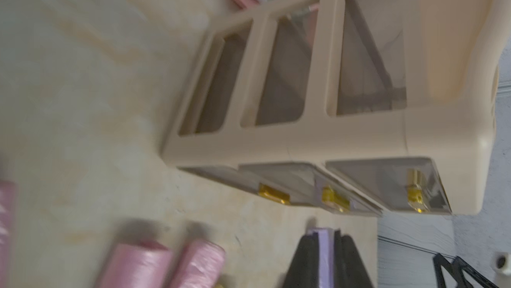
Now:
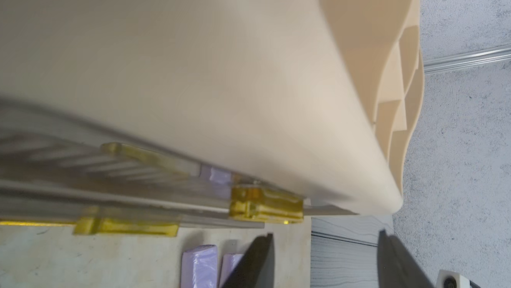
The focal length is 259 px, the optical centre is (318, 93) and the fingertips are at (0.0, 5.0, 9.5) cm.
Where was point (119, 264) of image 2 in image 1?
[281, 228]
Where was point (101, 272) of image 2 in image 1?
[275, 231]
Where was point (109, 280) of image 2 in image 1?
[277, 237]
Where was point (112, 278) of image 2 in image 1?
[278, 237]
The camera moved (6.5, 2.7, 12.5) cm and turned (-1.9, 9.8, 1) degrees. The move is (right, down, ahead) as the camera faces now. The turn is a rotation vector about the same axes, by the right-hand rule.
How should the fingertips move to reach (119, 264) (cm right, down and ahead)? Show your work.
Same point in image 1: (281, 228)
Lens distortion: small
Without the rotation = (281, 228) rotated by (1.9, -9.8, -1) degrees = (238, 223)
Disparity in x = 238 − 119 = 119 px
Pixels from centre = 238 − 318 = -80 px
Depth = (focal length × move right − pixels from centre × move ahead) ÷ disparity = (259 × 6.5 − (-80) × 12.5) ÷ 119 = (1683.5 − (-1000)) ÷ 119 = 2683.5 ÷ 119 = 22.6 cm
Right of the camera ≈ -17.5 cm
Down from the camera ≈ 14.0 cm
From the fingertips = (right, down, depth) − fingertips = (-17.5, 14.0, 22.6) − (0.0, 5.0, 9.5) = (-17.5, 9.0, 13.1) cm
Would the fingertips close on that exact spot? no
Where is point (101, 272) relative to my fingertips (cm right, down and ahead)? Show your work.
Same point in image 1: (275, 231)
Lens distortion: small
Without the rotation = (275, 231) rotated by (1.9, -9.8, -1) degrees = (231, 227)
Disparity in x = 231 − 101 = 130 px
Pixels from centre = 231 − 318 = -87 px
Depth = (focal length × move right − pixels from centre × move ahead) ÷ disparity = (259 × 6.5 − (-87) × 12.5) ÷ 130 = (1683.5 − (-1087.5)) ÷ 130 = 2771 ÷ 130 = 21.3 cm
Right of the camera ≈ -18.0 cm
Down from the camera ≈ 13.7 cm
From the fingertips = (right, down, depth) − fingertips = (-18.0, 13.7, 21.3) − (0.0, 5.0, 9.5) = (-18.0, 8.7, 11.8) cm
Would the fingertips close on that exact spot? no
